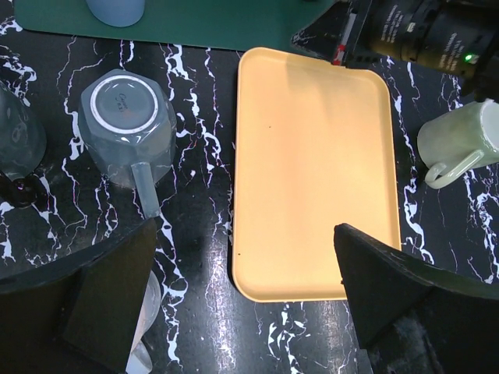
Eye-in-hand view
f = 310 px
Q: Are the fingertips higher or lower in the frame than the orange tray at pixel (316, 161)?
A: In the frame, the fingertips appear lower than the orange tray at pixel (316, 161).
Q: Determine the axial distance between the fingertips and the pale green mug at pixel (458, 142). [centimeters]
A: 21.7 centimeters forward.
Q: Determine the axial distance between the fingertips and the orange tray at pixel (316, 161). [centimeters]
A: 19.7 centimeters forward.
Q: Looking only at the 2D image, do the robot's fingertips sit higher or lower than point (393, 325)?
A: The robot's fingertips are higher in the 2D image.
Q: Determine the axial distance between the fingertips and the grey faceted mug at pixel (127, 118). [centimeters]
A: 10.1 centimeters forward.
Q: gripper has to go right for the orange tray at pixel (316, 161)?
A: yes
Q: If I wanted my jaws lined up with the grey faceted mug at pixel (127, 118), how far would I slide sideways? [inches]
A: For the grey faceted mug at pixel (127, 118): 3.5 inches to the left.
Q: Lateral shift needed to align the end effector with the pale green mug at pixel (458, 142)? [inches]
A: Around 10.5 inches to the right.
